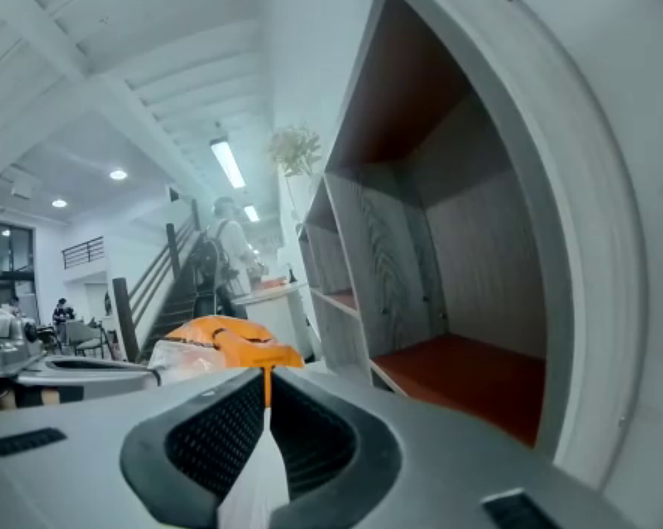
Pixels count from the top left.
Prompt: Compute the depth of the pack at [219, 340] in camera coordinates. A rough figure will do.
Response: The depth is 17 cm.

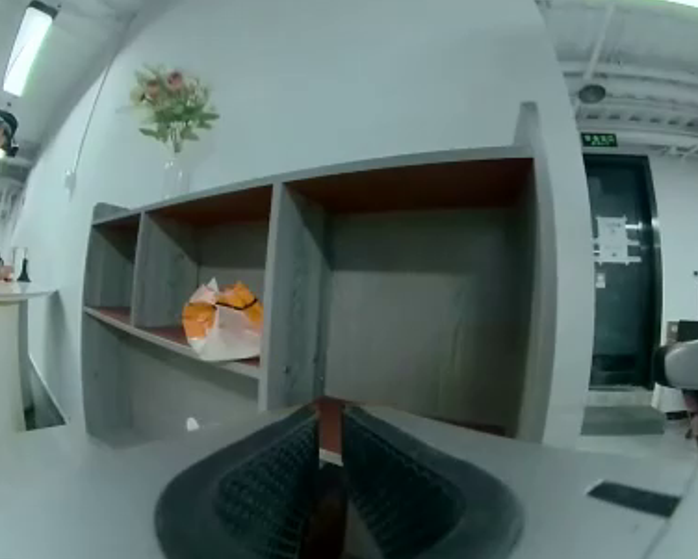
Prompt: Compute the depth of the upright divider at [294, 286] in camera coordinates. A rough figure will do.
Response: The depth is 32 cm.

